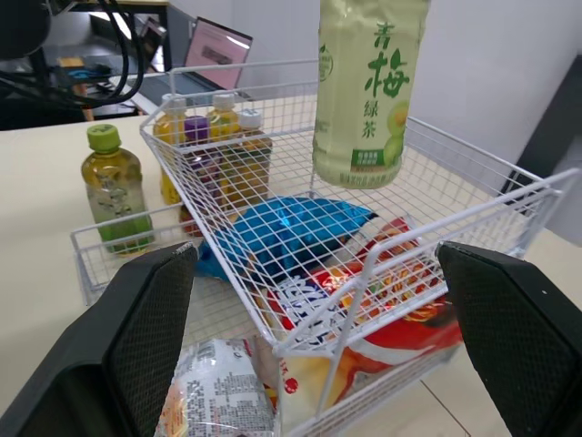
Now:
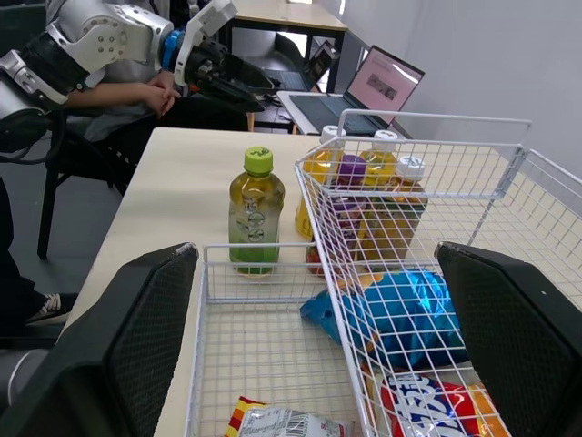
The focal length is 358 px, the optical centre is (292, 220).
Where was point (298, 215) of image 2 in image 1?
[163, 187]
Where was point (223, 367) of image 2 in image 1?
hidden
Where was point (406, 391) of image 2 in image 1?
[284, 290]
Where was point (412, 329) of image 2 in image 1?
[278, 241]
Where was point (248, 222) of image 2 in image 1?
[111, 200]
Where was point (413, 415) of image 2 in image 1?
[292, 302]
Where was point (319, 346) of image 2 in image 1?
[212, 291]
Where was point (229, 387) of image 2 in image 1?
hidden
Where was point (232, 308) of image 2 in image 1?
hidden
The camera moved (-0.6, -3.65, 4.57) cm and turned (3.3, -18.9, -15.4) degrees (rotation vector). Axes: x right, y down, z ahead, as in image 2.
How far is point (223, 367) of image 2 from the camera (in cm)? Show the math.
Same point in image 1: hidden, so can't triangulate
Depth by eye: about 35.3 cm
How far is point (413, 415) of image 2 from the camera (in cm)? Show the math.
Same point in image 1: (292, 302)
Lens distortion: small
With the camera's turn undone = (292, 302) rotated by (-3.3, 18.9, 15.4) degrees = (387, 342)
Disparity in y = 342 - 415 = -73 px
Pixels from centre = 342 - 220 = 122 px
Depth = (focal length * move down - pixels from centre * move ahead) / disparity = (358 * (-3.65) - 122 * 4.57) / (-73) = (-1306.7 - 557.54) / (-73) = -1864.24 / (-73) = 25.5 cm
